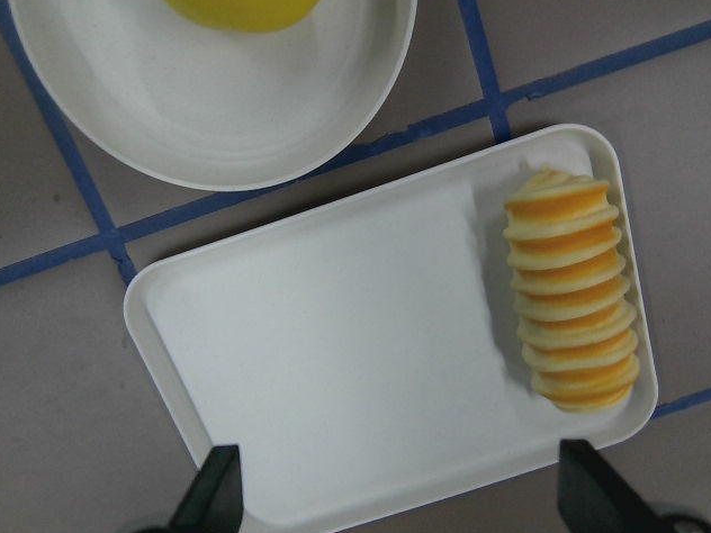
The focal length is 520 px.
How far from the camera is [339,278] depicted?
0.326m

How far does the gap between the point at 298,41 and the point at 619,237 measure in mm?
208

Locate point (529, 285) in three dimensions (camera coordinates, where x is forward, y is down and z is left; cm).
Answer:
(30.0, 1.1, -10.0)

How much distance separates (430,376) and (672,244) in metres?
0.176

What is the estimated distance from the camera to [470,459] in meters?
0.370

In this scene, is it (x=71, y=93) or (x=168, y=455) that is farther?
(x=168, y=455)

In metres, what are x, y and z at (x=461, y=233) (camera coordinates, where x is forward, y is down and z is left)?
(0.321, -0.020, -0.065)

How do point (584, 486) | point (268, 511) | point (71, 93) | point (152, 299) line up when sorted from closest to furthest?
point (584, 486) < point (71, 93) < point (152, 299) < point (268, 511)

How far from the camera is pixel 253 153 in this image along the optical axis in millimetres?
296

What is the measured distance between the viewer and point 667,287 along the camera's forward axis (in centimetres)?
34.0

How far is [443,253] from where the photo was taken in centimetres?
32.4

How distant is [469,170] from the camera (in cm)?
30.9

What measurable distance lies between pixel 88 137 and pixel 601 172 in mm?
299

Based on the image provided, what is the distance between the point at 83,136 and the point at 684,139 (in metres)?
0.353

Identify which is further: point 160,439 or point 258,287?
point 160,439

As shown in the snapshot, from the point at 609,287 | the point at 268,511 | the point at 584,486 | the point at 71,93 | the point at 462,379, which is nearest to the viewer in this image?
the point at 584,486

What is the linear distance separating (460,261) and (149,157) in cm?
19.1

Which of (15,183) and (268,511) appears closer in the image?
(15,183)

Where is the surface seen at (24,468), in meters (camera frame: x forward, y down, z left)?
(0.358, 0.139, 0.228)

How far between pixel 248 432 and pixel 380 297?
131 mm

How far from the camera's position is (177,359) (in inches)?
13.32

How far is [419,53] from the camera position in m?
0.292

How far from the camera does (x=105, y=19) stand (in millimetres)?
276
